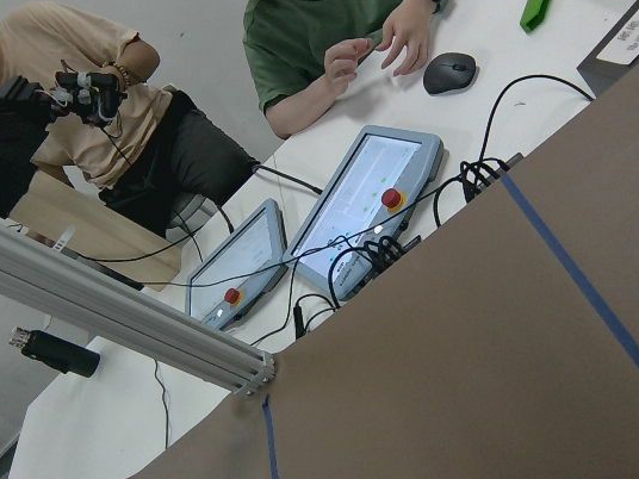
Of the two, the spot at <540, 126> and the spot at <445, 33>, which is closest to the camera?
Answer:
the spot at <540, 126>
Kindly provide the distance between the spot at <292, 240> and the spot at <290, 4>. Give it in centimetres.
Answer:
56.2 cm
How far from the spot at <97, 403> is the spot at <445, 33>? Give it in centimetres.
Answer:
116.1 cm
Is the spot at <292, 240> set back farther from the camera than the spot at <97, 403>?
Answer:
no
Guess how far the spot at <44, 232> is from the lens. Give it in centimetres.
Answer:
125.5 cm
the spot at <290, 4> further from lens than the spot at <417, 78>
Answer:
yes
